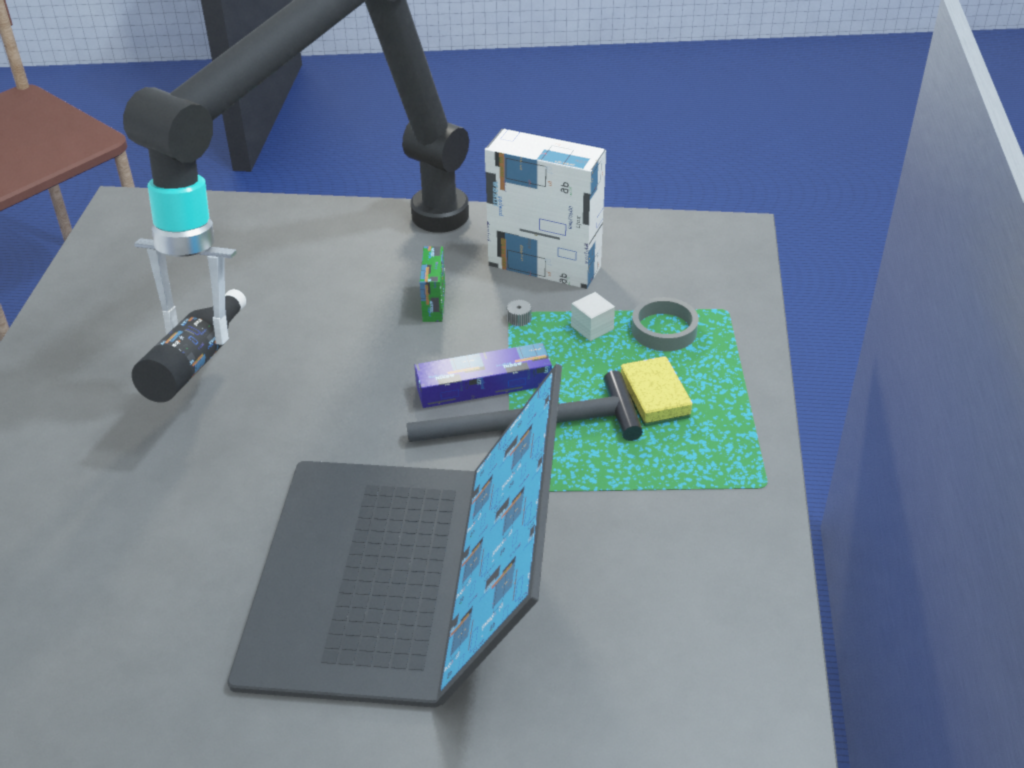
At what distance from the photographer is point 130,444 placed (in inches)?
62.44

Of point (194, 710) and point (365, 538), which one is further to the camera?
point (365, 538)

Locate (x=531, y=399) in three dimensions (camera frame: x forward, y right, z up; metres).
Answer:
(1.427, 0.023, -0.018)

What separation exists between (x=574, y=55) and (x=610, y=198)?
0.853m

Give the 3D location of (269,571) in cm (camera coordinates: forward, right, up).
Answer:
(140.8, -27.8, -21.5)

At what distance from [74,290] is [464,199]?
23.97 inches

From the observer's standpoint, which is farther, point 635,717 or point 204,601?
point 204,601

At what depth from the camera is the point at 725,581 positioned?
4.606 ft

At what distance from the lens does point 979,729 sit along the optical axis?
1.377 meters

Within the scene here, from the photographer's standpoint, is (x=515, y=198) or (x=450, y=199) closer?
(x=515, y=198)

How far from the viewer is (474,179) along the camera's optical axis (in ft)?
11.288

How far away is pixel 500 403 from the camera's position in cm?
163.6

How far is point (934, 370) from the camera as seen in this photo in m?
1.650

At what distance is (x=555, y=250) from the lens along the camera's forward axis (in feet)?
5.901

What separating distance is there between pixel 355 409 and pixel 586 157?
476 millimetres

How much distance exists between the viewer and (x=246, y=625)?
135.1 centimetres

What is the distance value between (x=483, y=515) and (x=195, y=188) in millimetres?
521
